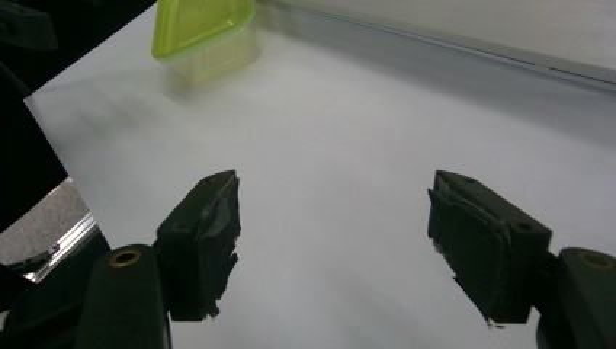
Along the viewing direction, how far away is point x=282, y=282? 20.0cm
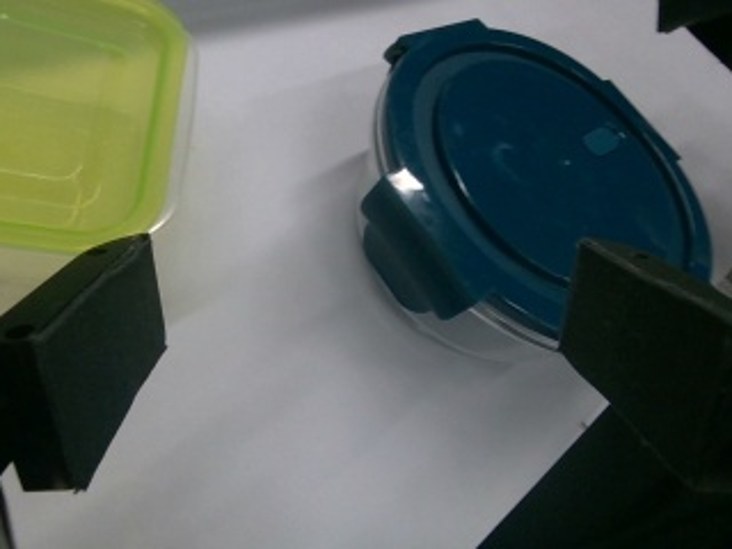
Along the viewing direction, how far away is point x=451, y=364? 22.2cm
